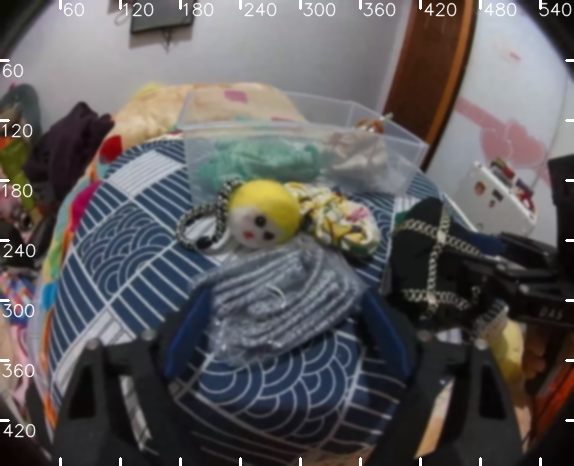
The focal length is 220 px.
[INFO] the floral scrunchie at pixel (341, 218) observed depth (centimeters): 14.8
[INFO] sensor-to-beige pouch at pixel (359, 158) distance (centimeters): 19.3
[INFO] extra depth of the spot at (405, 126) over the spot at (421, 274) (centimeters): 163.6
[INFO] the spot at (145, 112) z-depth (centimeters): 51.3
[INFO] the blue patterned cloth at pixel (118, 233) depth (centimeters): 13.7
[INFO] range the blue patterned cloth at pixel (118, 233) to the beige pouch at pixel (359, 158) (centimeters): 22.0
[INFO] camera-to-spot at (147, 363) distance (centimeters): 5.3
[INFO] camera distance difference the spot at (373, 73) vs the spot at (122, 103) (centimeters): 67.7
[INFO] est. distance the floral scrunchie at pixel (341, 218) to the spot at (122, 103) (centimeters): 159.3
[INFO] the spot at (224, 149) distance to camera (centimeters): 14.5
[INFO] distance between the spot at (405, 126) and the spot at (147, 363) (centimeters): 233.4
